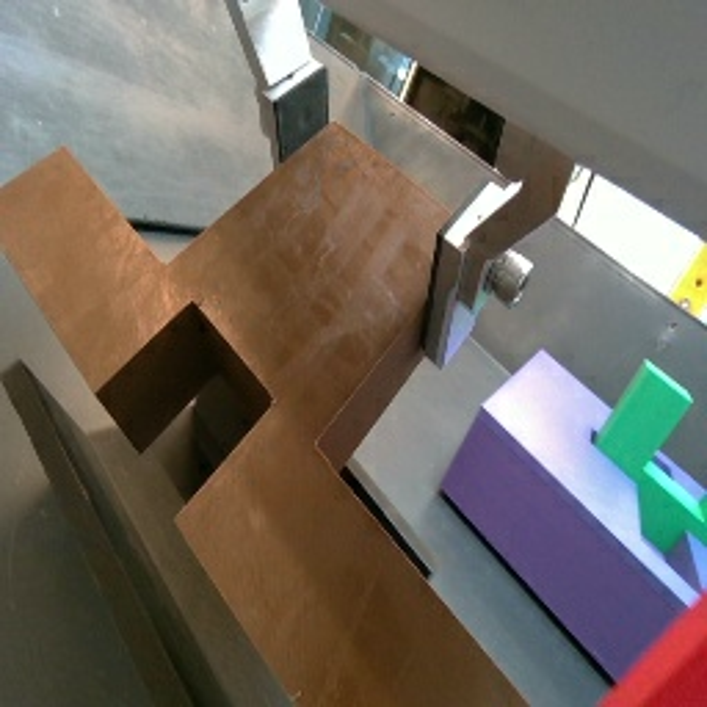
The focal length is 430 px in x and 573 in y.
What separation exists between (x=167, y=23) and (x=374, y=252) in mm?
328

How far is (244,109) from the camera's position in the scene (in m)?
0.41

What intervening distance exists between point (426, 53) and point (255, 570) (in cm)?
7.6

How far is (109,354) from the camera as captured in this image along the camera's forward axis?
10.3 cm

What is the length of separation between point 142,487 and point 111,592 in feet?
0.21

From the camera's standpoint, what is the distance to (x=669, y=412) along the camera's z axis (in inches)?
11.23

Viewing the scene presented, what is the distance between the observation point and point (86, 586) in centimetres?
13.8

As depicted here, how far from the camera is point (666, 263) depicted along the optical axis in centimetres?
125.0

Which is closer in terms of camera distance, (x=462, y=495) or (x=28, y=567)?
(x=28, y=567)

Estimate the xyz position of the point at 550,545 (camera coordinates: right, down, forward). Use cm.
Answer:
(11.5, 8.1, 24.0)

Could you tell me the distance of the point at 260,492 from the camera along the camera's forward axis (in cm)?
9.0

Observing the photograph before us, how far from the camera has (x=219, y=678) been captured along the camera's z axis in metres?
0.13

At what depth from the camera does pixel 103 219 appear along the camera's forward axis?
121mm

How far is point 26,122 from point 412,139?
17.97 inches

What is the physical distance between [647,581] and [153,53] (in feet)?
1.37

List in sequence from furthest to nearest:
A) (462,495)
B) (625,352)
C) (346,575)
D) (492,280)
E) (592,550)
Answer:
(625,352), (462,495), (592,550), (492,280), (346,575)

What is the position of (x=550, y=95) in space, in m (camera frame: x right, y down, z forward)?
(0.028, -0.026, 0.058)

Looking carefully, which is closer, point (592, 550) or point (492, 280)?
point (492, 280)

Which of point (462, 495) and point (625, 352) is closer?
point (462, 495)

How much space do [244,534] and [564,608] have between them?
0.22 meters

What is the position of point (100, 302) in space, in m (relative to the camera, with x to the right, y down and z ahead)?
(-0.063, -0.010, 0.110)

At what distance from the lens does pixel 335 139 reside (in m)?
0.14

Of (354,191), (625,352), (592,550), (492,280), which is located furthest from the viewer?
(625,352)
